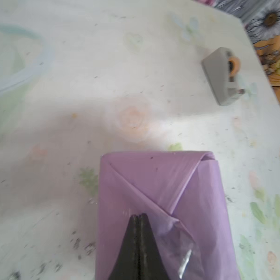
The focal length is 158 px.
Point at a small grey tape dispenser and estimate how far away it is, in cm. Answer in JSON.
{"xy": [221, 75], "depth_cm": 35.7}
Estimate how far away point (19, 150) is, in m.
0.175
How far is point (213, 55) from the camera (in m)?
0.368
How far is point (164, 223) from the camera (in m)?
0.098
